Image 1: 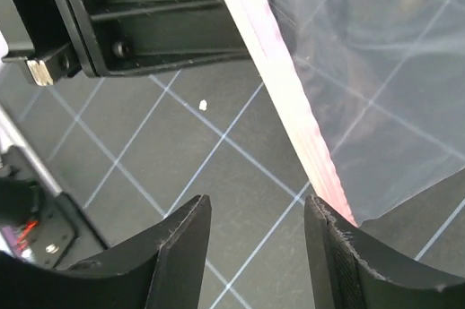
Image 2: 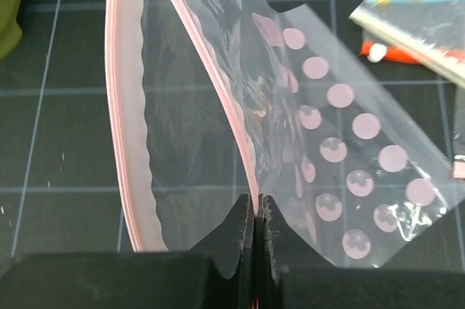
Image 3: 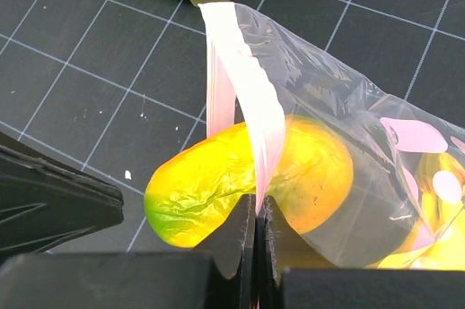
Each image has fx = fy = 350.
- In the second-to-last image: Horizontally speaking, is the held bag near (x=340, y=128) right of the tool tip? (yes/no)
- Yes.
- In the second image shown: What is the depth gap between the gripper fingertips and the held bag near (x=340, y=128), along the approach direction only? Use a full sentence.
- Counting only the direction the gripper points, the held bag near (x=340, y=128) is ahead of the jaw tips by 16.8 cm.
